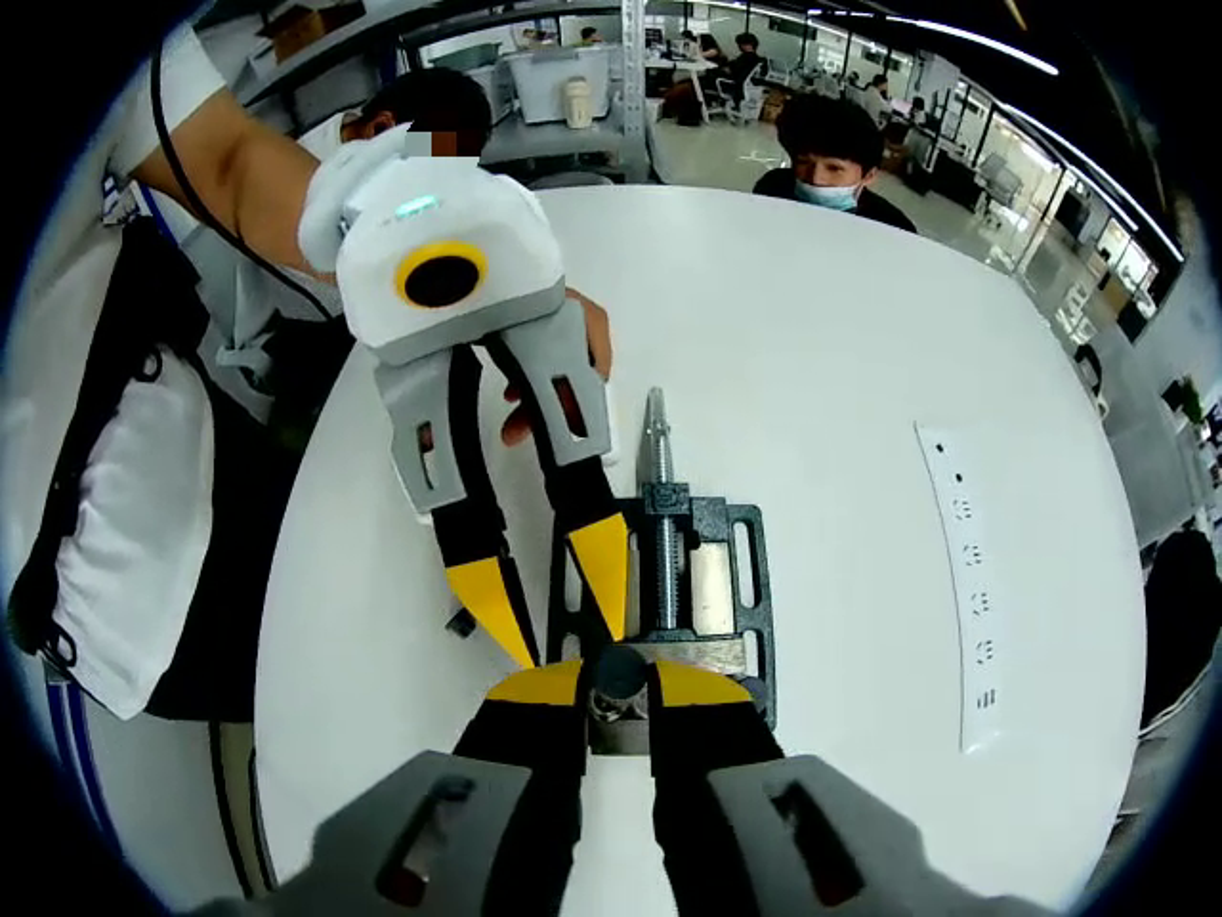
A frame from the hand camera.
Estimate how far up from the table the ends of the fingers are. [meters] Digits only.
0.111
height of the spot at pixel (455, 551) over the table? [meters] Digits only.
0.116
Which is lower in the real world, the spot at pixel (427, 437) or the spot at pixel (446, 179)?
spot at pixel (427, 437)
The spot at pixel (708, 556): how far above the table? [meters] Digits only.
0.025
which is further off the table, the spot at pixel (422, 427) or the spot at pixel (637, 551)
spot at pixel (422, 427)
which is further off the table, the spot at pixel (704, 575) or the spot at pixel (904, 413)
spot at pixel (704, 575)
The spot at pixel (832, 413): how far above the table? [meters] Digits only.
0.000
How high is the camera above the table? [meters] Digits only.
0.251
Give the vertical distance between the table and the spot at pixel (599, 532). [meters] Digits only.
0.114
